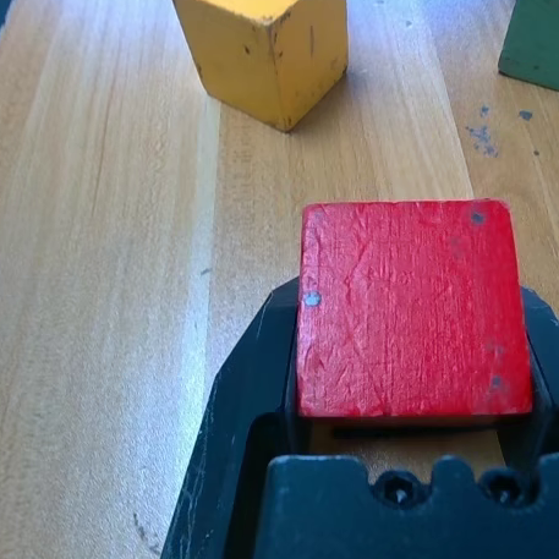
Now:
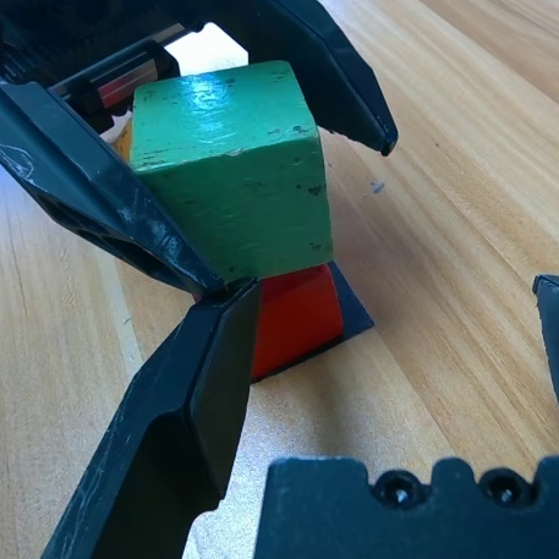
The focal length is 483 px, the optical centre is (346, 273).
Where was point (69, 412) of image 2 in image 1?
[96, 370]
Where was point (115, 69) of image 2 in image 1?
out of view
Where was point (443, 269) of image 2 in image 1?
out of view
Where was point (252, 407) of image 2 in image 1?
hidden
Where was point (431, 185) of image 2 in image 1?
out of view
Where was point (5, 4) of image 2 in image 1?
out of view
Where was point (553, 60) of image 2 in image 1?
out of view
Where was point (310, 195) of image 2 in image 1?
moved
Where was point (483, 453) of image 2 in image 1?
out of view
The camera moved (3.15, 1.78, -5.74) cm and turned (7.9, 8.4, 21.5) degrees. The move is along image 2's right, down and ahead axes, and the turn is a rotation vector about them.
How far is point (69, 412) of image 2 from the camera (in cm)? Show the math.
In image 1: (96, 370)
Lens distortion: small
Corrected for the turn = (96, 370) rotated by (-7.9, -8.4, -21.5) degrees = (59, 566)
Parallax in y = 566 - 412 = 154 px
Pixels from centre = 566 - 273 = 293 px
Depth = (focal length × move down - pixels from centre × move ahead) / parallax = (483 × 1.78 - 293 × (-5.74)) / 154 = (859.74 - (-1681.82)) / 154 = 2541.56 / 154 = 16.5 cm
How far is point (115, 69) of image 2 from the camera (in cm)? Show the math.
In image 1: out of view, so can't triangulate
Depth ≈ 13.4 cm
